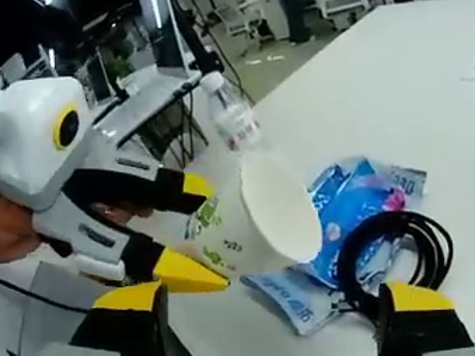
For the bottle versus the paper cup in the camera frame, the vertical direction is up.
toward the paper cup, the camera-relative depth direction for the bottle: closer
